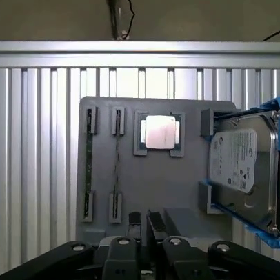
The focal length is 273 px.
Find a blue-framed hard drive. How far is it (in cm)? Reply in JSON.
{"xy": [246, 167], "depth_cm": 25.1}
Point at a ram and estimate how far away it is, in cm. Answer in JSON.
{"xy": [89, 163], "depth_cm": 35.7}
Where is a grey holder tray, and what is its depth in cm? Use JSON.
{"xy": [177, 192], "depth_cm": 35.8}
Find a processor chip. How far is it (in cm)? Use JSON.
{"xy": [161, 133], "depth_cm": 34.5}
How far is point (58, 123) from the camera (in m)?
0.366
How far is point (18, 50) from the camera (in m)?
0.366
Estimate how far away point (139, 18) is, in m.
1.224
